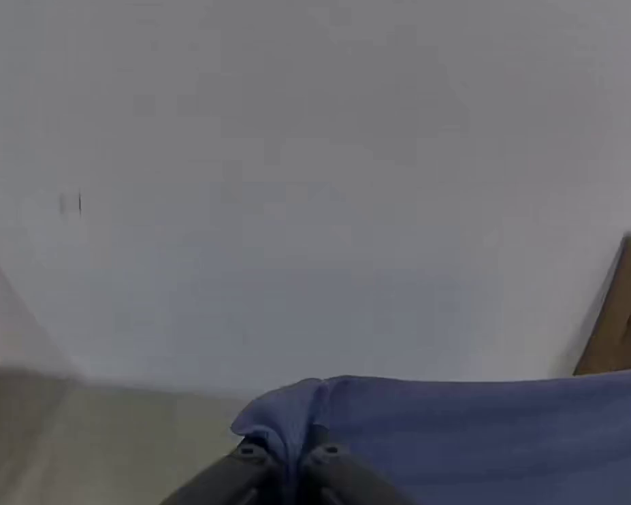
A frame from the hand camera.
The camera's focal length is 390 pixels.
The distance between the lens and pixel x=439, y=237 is 72.7 centimetres.
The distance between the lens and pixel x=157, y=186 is 62.6 centimetres.
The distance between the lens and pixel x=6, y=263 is 61.7 centimetres.
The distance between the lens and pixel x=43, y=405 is 60.0 centimetres.
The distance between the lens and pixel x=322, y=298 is 73.3 centimetres.
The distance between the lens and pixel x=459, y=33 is 61.1 centimetres.
